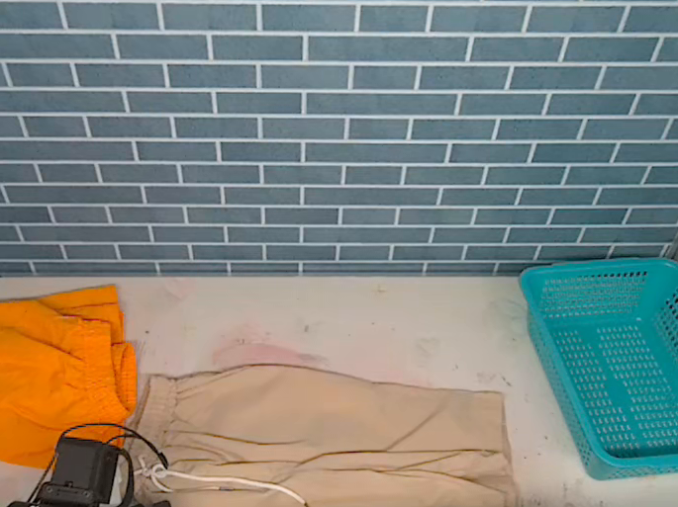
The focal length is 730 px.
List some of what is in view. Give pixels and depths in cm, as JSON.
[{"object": "teal plastic basket", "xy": [645, 384], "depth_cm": 110.7}]
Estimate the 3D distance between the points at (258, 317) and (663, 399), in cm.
63.2
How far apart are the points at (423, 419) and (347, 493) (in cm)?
17.6
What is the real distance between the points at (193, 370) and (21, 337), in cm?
25.8
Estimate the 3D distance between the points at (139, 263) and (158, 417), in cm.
34.9
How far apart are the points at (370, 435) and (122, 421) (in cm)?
35.7
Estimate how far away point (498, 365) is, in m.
1.14
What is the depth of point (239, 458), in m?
0.99
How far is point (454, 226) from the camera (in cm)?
121.0
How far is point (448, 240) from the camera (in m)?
1.23
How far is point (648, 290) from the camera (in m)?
1.15
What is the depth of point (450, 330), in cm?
118.5
